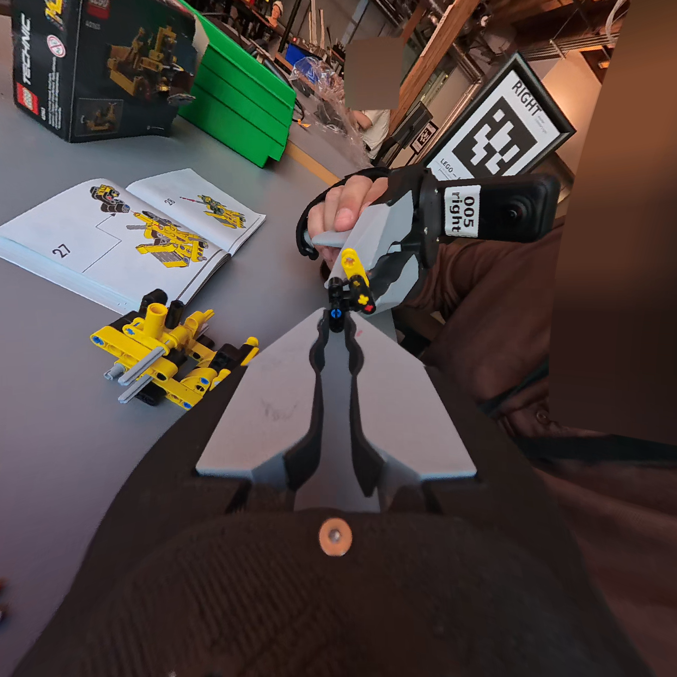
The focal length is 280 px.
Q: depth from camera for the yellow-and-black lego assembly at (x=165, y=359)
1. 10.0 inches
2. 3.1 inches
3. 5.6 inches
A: 3
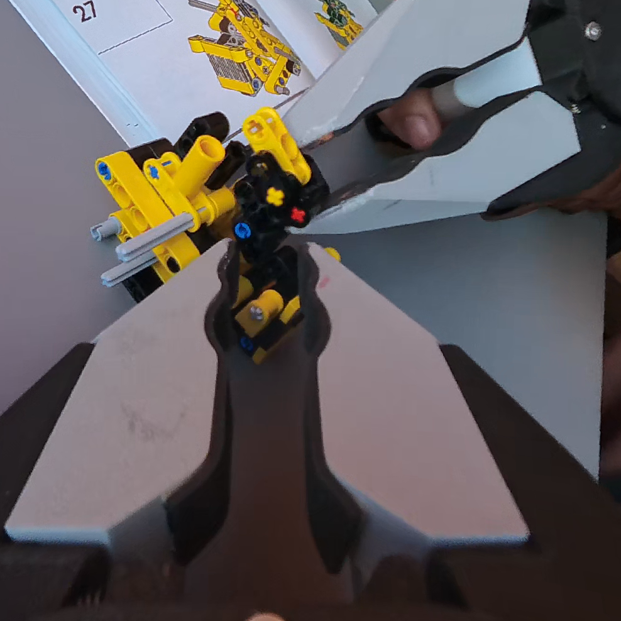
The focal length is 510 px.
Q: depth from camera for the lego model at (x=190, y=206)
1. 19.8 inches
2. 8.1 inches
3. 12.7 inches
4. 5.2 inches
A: 4
